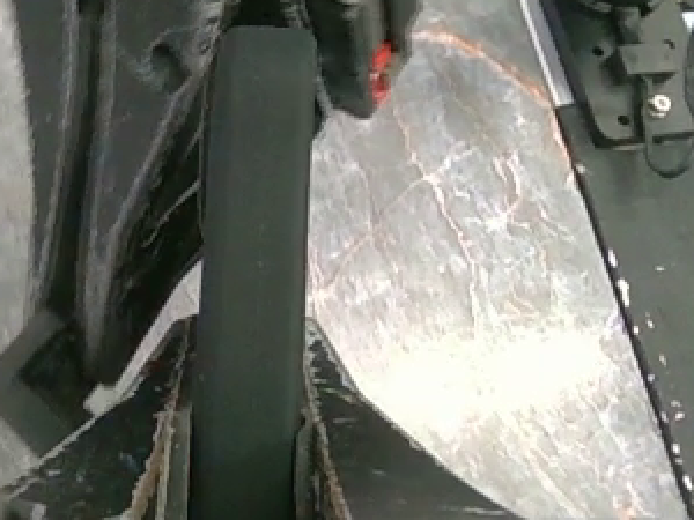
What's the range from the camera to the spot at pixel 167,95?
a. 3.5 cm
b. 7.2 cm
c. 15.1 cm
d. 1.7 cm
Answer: c.
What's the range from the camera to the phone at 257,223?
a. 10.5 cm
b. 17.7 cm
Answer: a.
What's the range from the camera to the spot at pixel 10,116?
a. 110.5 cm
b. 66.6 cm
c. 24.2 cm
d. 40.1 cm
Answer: d.
